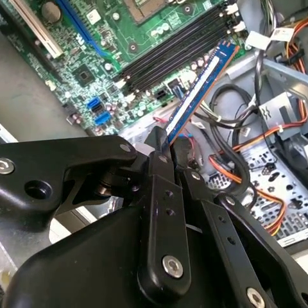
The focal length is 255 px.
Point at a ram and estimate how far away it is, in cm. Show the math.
Position in the image: (201, 83)
Endpoints: (167, 133), (231, 43)
Size in pixels = sqrt((231 - 167)^2 + (133 - 43)^2) = 110 px
True size ≈ 6.0 cm
Depth = focal length * true size / size in pixels = 255 * 6.0 / 110 = 13.9 cm
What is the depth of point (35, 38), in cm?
29.5
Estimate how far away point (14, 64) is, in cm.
29.4
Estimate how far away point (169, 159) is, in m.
0.124
